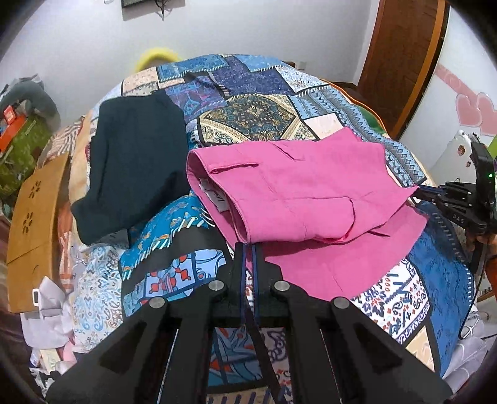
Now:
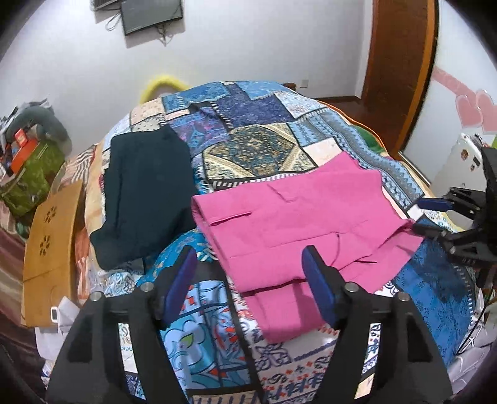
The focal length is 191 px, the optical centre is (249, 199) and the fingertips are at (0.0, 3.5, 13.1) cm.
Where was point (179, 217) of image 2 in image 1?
[169, 182]
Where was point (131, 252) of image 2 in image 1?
[115, 223]
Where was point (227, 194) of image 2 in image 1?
[229, 147]
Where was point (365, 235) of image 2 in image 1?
[378, 203]
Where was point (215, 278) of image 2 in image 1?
[213, 247]
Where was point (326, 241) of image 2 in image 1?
[340, 204]
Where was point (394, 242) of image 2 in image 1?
[403, 219]
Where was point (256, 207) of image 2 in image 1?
[263, 160]
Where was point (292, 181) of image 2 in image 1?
[298, 143]
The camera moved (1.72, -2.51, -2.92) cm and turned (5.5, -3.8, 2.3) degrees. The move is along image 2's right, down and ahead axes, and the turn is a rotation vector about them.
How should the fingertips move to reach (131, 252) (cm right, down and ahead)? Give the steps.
Match in image 1: (115, 223)
Lens distortion: too large to triangulate
Estimated depth: about 28.0 cm
Right of the camera: about -20.7 cm
Down from the camera: about 9.3 cm
From the fingertips = (right, down, depth) - fingertips = (-20.7, 9.3, 28.0) - (0.0, 3.5, 13.1) = (-20.7, 5.8, 14.9) cm
Between the fingers? no
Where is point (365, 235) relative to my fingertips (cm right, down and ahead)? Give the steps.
Match in image 1: (378, 203)
Lens distortion: too large to triangulate
Estimated depth: about 21.6 cm
Right of the camera: about 15.2 cm
Down from the camera: about 4.7 cm
From the fingertips = (right, down, depth) - fingertips = (15.2, 4.7, 21.6) - (0.0, 3.5, 13.1) = (15.2, 1.2, 8.5) cm
Between the fingers? no
